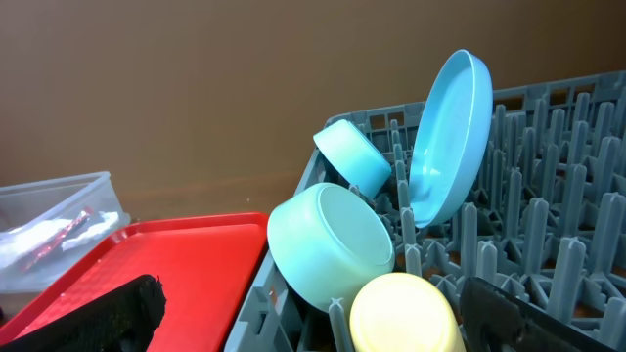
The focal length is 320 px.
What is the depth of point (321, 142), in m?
0.407
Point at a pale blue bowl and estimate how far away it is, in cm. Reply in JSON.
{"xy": [453, 132], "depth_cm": 37.2}
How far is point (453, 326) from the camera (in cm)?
16.8
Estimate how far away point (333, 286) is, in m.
0.237
